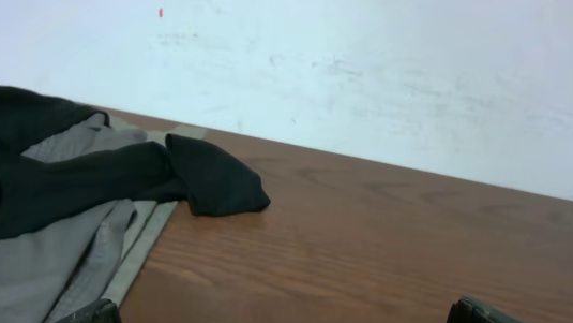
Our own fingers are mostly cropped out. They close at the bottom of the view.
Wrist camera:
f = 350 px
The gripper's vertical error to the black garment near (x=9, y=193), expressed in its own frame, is 54mm down.
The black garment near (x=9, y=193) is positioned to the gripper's left.
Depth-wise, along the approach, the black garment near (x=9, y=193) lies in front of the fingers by 187mm.
